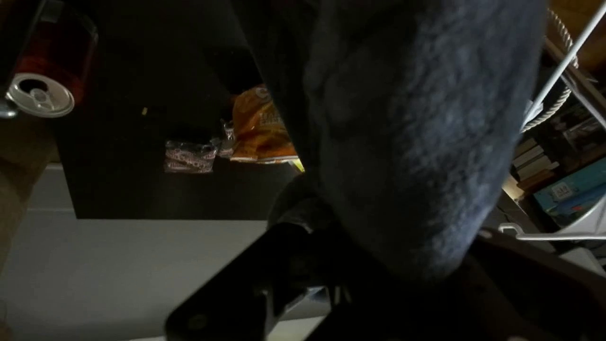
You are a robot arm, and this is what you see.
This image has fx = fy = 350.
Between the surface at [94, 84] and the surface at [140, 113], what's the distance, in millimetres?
70
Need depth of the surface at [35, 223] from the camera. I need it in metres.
1.010
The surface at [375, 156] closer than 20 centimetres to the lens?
Yes.
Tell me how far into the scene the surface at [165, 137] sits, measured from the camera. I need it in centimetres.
55.4
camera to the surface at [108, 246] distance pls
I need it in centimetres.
102.1
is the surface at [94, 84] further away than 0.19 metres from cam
Yes.
